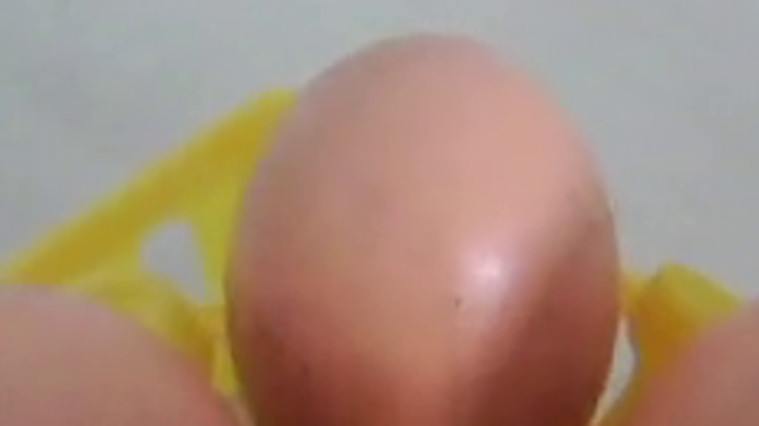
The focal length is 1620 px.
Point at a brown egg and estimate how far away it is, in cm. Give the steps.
Position in the image: (420, 269)
Edges: (225, 291), (616, 259)
Size in the image = sqrt((616 - 225)^2 + (291 - 259)^2) = 392 px
Actual size ≈ 4.0 cm
Depth = focal length * actual size / size in the image = 1620 * 4.0 / 392 = 16.5 cm
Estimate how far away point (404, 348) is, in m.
0.156
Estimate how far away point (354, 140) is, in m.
0.159
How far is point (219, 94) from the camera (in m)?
0.279
